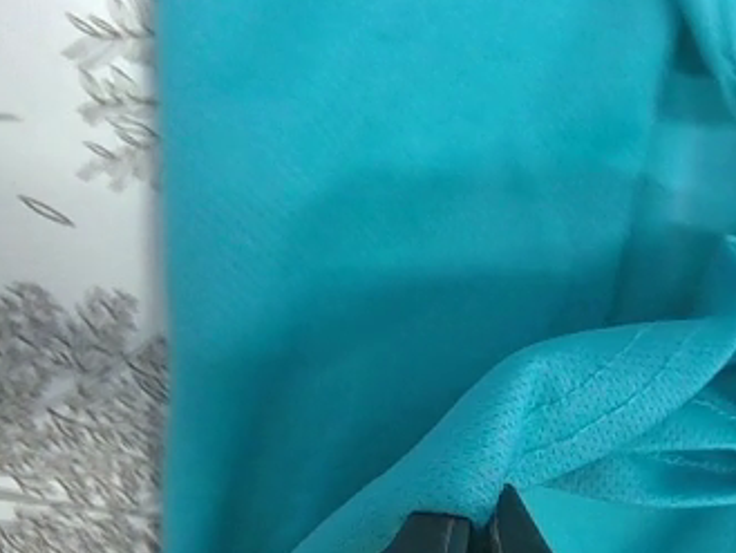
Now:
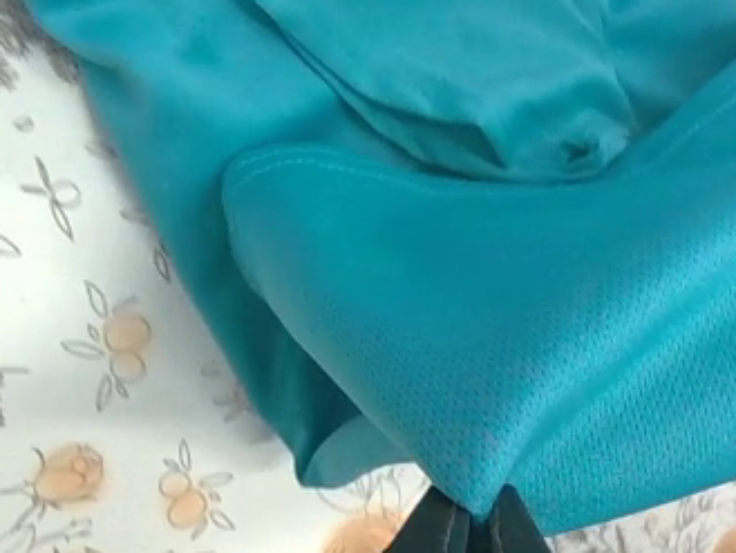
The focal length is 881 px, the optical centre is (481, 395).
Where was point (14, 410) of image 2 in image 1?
out of view
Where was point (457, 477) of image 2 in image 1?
moved
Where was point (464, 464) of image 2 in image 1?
moved
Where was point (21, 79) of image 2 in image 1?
out of view
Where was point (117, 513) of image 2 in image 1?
out of view
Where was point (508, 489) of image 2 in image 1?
on the gripper
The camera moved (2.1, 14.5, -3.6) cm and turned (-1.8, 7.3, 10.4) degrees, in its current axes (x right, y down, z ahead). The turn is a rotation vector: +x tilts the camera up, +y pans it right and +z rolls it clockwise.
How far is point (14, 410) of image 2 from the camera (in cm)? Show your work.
Match in image 1: out of view, so can't triangulate
Depth ~ 23.5 cm
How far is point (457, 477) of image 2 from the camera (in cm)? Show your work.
Match in image 1: it moved, so can't triangulate
Depth ~ 13.3 cm
